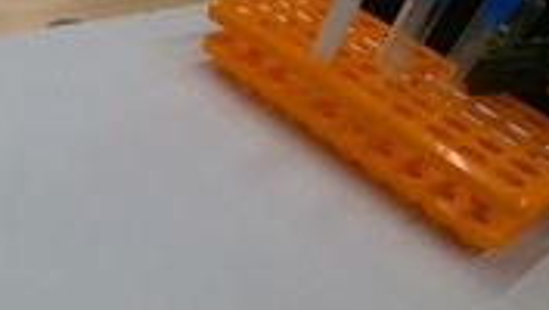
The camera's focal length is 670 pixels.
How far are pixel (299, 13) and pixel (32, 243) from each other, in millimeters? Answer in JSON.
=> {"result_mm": 277}
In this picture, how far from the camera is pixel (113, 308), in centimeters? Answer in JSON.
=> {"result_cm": 26.9}
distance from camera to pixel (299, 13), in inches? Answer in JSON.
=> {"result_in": 19.3}
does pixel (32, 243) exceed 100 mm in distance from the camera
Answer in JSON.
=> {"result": true}
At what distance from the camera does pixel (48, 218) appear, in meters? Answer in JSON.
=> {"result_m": 0.301}
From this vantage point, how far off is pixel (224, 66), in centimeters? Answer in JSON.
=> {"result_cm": 46.5}
